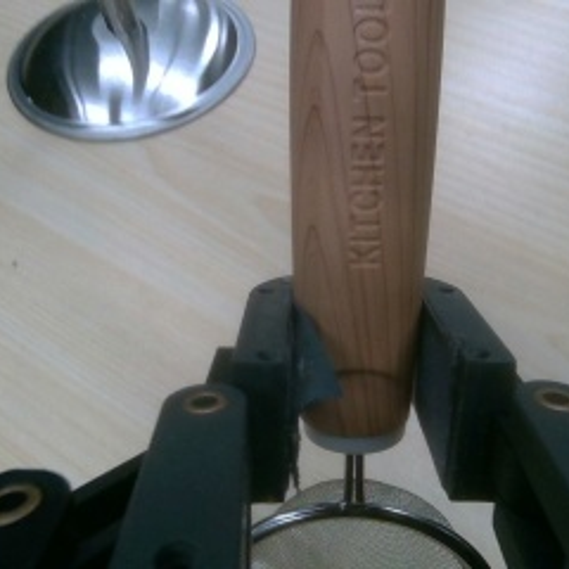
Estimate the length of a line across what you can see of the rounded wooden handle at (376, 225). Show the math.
True size ≈ 2.3 cm
Opposite edges: (292, 222), (427, 227)
Apparent size = √((427 - 292)² + (227 - 222)²) = 135 px
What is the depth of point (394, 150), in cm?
8.2
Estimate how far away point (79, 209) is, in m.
0.25
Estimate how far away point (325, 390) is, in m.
0.09
